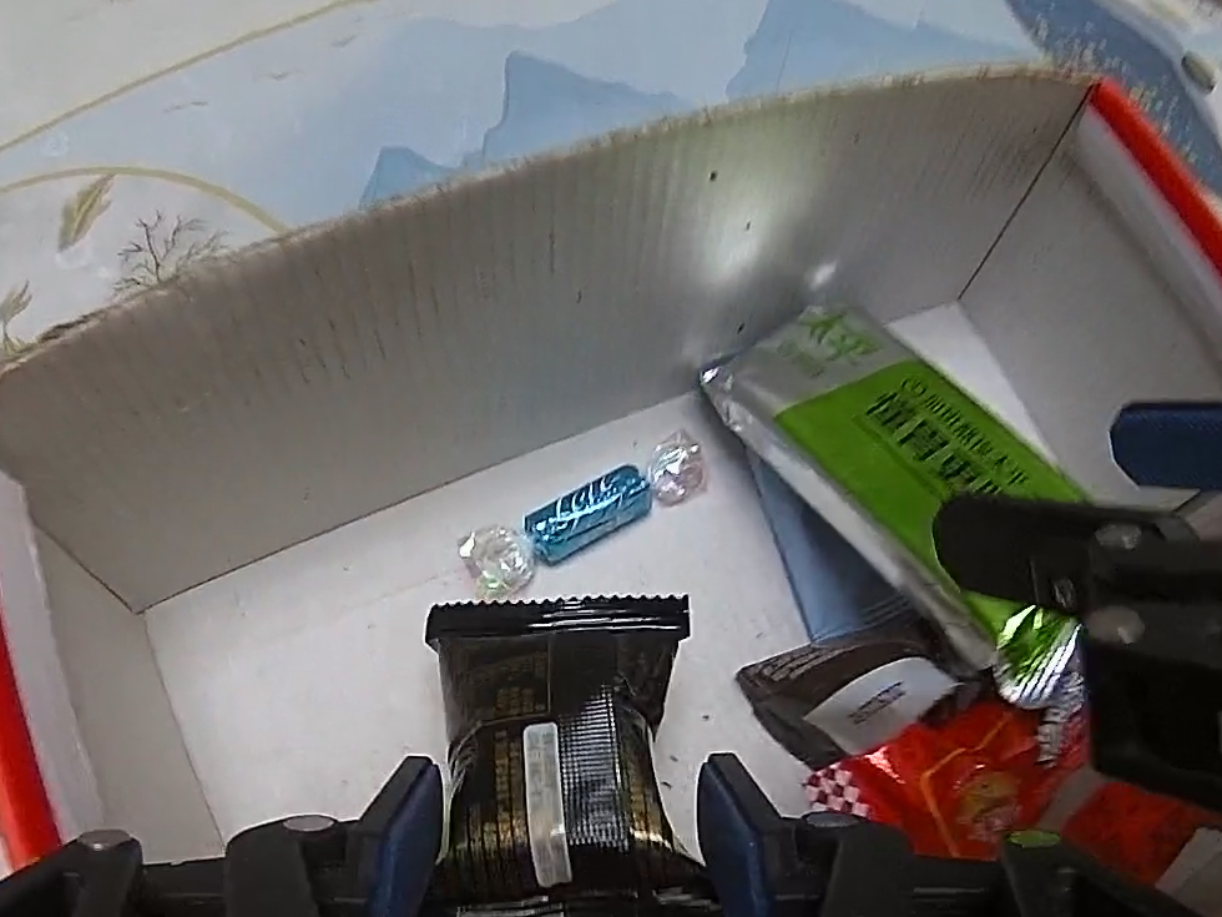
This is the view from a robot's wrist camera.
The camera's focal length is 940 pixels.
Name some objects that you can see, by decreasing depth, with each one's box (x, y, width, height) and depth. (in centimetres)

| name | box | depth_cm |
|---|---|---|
| blue wrapped candy | [522, 464, 130, 100] | 24.0 |
| green snack packet | [701, 308, 384, 399] | 21.2 |

